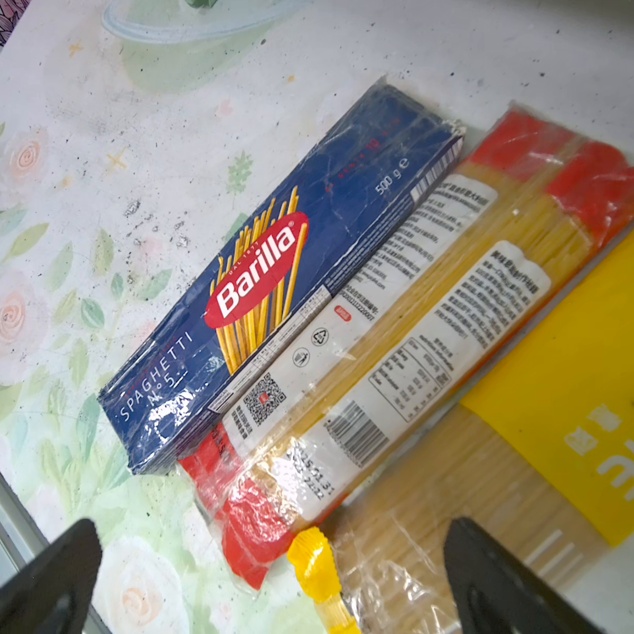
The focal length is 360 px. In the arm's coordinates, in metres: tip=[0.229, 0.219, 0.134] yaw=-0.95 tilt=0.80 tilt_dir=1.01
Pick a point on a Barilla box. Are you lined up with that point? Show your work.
Barilla box: pixel (354, 188)
Where the gripper would land if lowered straight down: (339, 489)
Error right in the picture ≈ 0.019 m
Error up in the picture ≈ 0.151 m
Picture right, in the arm's axes = (cos(yaw), sin(yaw)) = (cos(-0.95), sin(-0.95)) = (0.582, -0.813)
Picture up, in the arm's axes = (-sin(yaw), cos(yaw)) = (0.813, 0.582)
Move = error right × picture right + error up × picture up = 0.019 × (0.582, -0.813) + 0.151 × (0.813, 0.582) = (0.134, 0.072) m
New position = tip + move = (0.229, 0.219) + (0.134, 0.072) = (0.363, 0.291) m
Distance to move = √(0.134² + 0.072²) = 0.152 m
Lined up (within 0.02 m)? 0.152 ≥ 0.02, so no
